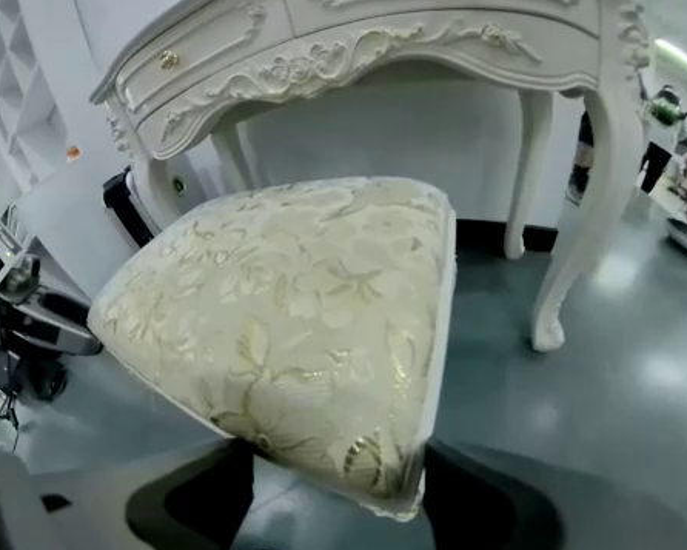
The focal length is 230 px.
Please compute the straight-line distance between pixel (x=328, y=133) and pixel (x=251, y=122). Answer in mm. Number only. 213
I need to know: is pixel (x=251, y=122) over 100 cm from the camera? No
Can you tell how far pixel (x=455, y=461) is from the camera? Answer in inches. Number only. 2
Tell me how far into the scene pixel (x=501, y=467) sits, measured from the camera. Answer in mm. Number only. 43
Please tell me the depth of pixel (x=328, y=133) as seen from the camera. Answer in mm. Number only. 602
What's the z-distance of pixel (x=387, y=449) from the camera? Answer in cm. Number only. 7
